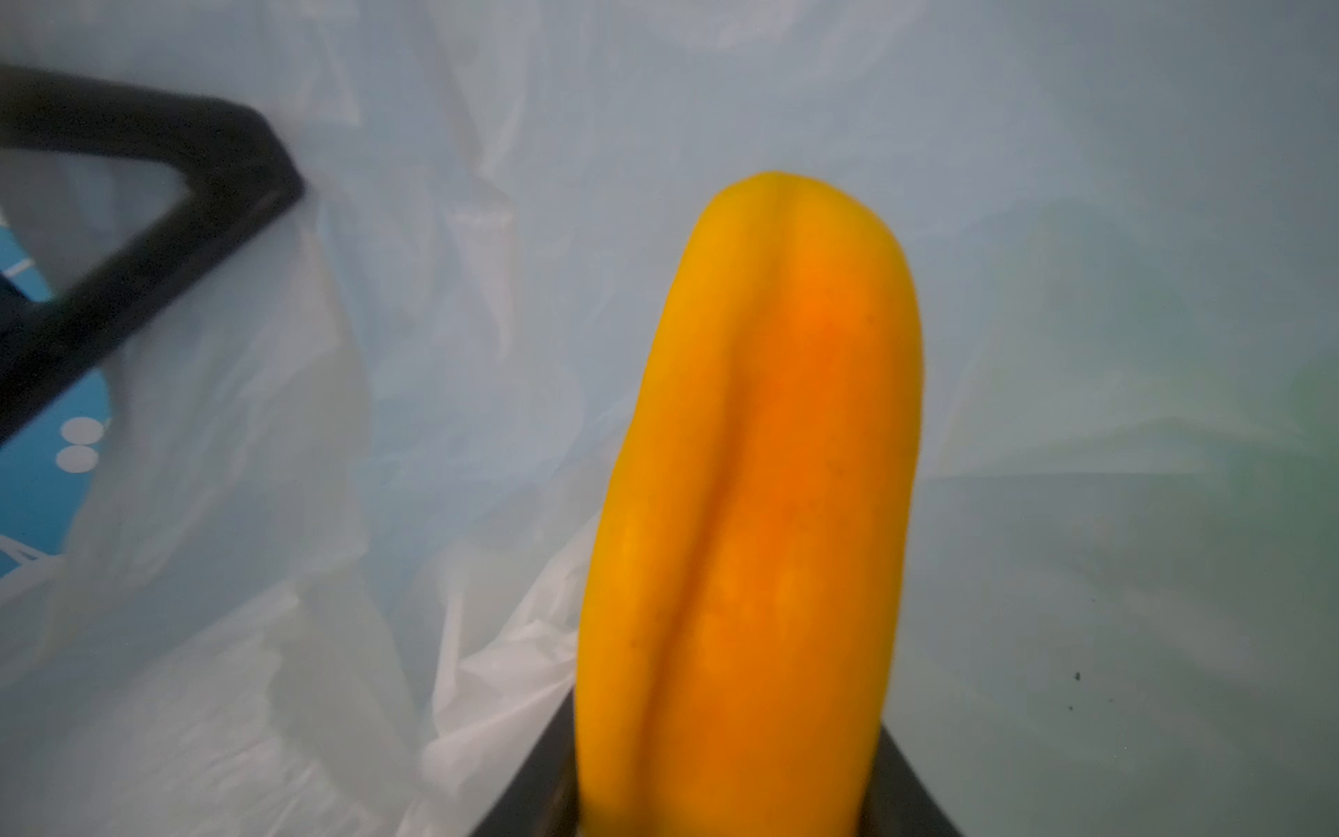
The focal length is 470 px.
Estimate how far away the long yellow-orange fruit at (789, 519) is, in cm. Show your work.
Real size: about 4.1 cm
Edges: (607, 494), (905, 536)
Size in the image = sqrt((905 - 607)^2 + (536 - 494)^2) = 301 px
Distance from the camera = focal length * real size / size in the image = 470 * 4.1 / 301 = 6.4 cm
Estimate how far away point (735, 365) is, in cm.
6.3
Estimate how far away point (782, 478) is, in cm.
6.1
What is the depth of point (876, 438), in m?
0.063
